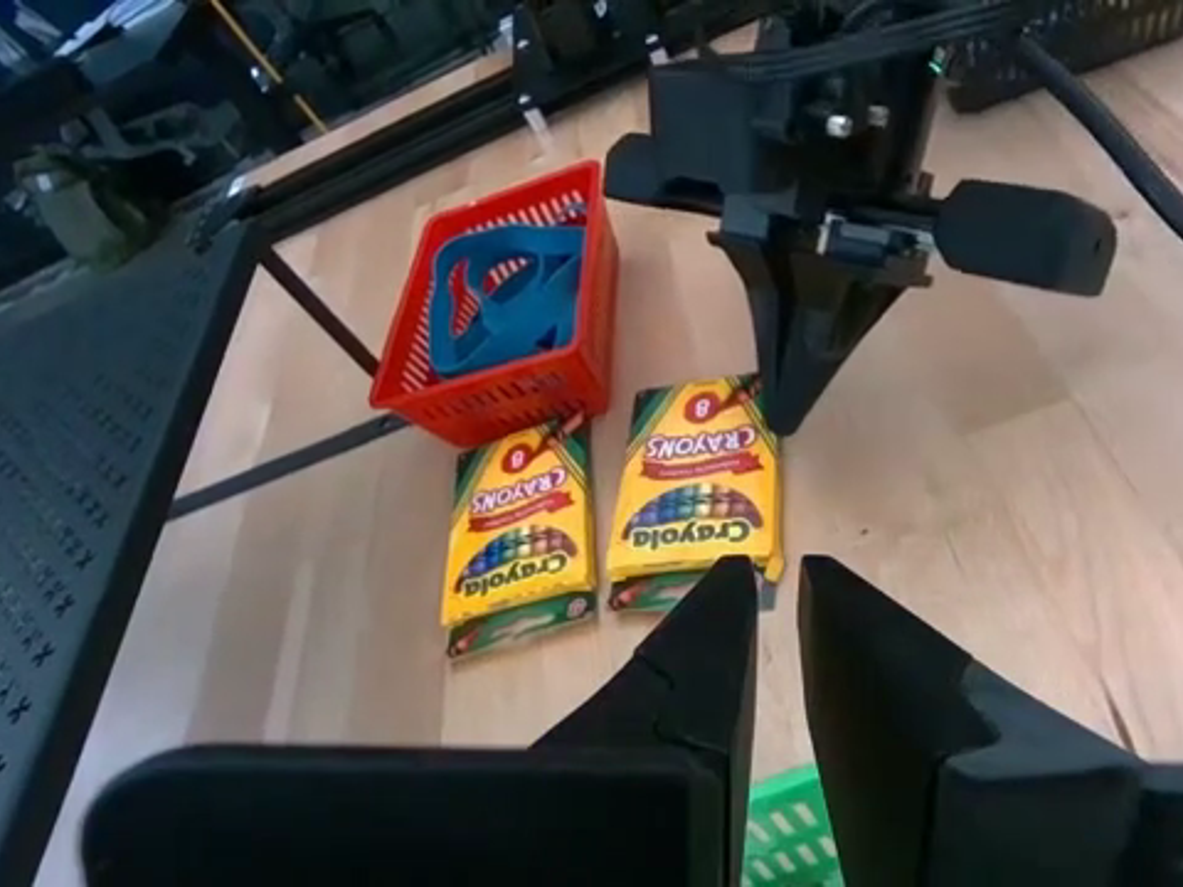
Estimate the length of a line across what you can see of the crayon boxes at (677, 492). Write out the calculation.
Actual size ≈ 6.7 cm
Opposite edges: (619, 492), (782, 492)
Apparent size = 782 − 619 = 163 px
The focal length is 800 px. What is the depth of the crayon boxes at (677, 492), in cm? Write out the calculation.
Distance = focal length × actual size ÷ apparent size = 800 × 6.7 ÷ 163 = 32.9 cm
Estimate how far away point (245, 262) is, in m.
0.307
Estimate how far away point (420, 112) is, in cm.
59.2
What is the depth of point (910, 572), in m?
0.282
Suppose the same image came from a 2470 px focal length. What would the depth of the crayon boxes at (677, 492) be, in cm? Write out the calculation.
Distance = focal length × actual size ÷ apparent size = 2470 × 6.7 ÷ 163 = 101.5 cm
